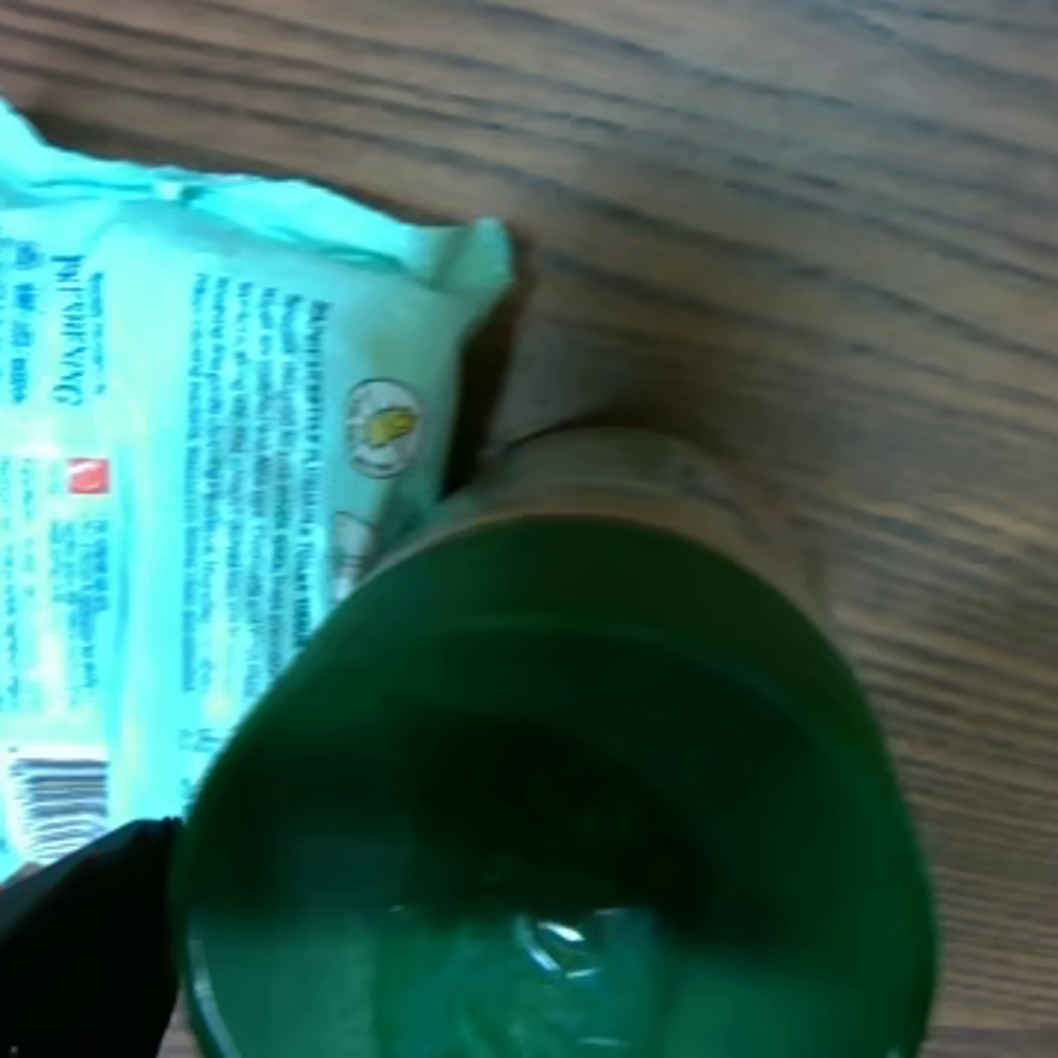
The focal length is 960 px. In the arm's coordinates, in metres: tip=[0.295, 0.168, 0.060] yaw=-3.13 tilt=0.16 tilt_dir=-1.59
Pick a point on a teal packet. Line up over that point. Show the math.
Teal packet: at (210, 321)
Where the gripper would land: (653, 875)
Gap right in the picture ≈ -0.056 m
Gap up in the picture ≈ 0.052 m
Picture right, in the arm's axes = (cos(yaw), sin(yaw)) = (cos(-3.13), sin(-3.13)) = (-1.000, -0.012)
Picture up, in the arm's axes = (-sin(yaw), cos(yaw)) = (0.012, -1.000)
Move = gap right · picture right + gap up · picture up = -0.056 · (-1.000, -0.012) + 0.052 · (0.012, -1.000) = (0.057, -0.051) m
New position = tip + move = (0.295, 0.168) + (0.057, -0.051) = (0.352, 0.117) m
Length of the move = √(0.057² + (-0.051)²) = 0.076 m
Already lined up (within 0.02 m)? 0.076 ≥ 0.02, so no
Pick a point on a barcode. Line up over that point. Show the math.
Barcode: at (60, 789)
Where the gripper would land: (653, 875)
Gap right in the picture ≈ -0.092 m
Gap up in the picture ≈ -0.020 m, ignoring height (the point only appears above the landing spot because of the viewpoint)
Picture right, in the arm's axes = (cos(yaw), sin(yaw)) = (cos(-3.13), sin(-3.13)) = (-1.000, -0.012)
Picture up, in the arm's axes = (-sin(yaw), cos(yaw)) = (0.012, -1.000)
Move = gap right · picture right + gap up · picture up = -0.092 · (-1.000, -0.012) + (-0.020) · (0.012, -1.000) = (0.092, 0.021) m
New position = tip + move = (0.295, 0.168) + (0.092, 0.021) = (0.387, 0.189) m
Length of the move = √(0.092² + 0.021²) = 0.094 m
Already lined up (within 0.02 m)? 0.094 ≥ 0.02, so no
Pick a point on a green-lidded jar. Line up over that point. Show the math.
Green-lidded jar: at (551, 850)
Where the gripper would land: (653, 875)
Gap right in the picture ≈ -0.008 m
Gap up in the picture ≈ 0.013 m
Picture right, in the arm's axes = (cos(yaw), sin(yaw)) = (cos(-3.13), sin(-3.13)) = (-1.000, -0.012)
Picture up, in the arm's axes = (-sin(yaw), cos(yaw)) = (0.012, -1.000)
Move = gap right · picture right + gap up · picture up = -0.008 · (-1.000, -0.012) + 0.013 · (0.012, -1.000) = (0.008, -0.013) m
New position = tip + move = (0.295, 0.168) + (0.008, -0.013) = (0.303, 0.155) m
Length of the move = √(0.008² + (-0.013)²) = 0.015 m
Already lined up (within 0.02 m)? 0.015 < 0.02, so yes
